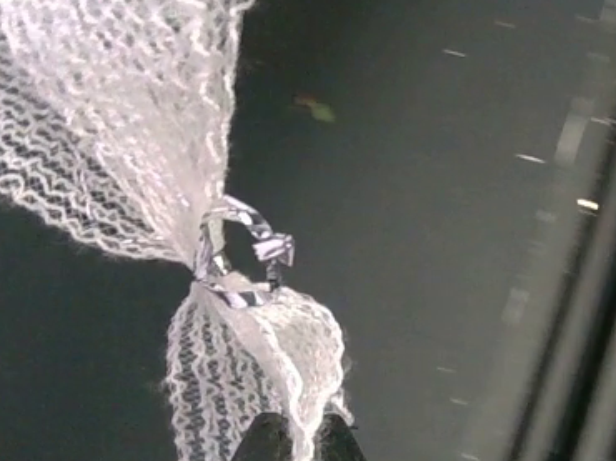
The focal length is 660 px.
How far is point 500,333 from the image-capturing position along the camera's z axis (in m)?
0.290

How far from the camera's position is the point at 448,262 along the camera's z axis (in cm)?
29.7

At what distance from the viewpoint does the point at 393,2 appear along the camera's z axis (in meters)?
0.324

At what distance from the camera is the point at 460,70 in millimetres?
315

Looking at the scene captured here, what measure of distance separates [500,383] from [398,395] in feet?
0.146

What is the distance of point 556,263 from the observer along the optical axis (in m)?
0.295

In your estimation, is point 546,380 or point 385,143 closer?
point 546,380

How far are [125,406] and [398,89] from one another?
0.195 metres

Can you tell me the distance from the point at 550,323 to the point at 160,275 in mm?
177

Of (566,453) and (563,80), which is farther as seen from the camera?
(563,80)

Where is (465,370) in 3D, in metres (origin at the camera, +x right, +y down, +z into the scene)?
(0.069, 0.061, 0.288)

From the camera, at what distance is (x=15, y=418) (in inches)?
11.63

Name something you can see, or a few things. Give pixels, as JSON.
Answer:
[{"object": "white mesh bow", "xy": [99, 100]}]

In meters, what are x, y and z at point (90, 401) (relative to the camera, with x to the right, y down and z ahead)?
(-0.098, 0.077, 0.295)

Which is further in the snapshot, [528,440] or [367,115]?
[367,115]

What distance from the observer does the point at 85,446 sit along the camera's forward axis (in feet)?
0.954

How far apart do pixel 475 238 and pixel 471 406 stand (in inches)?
2.92

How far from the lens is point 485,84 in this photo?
31.3cm
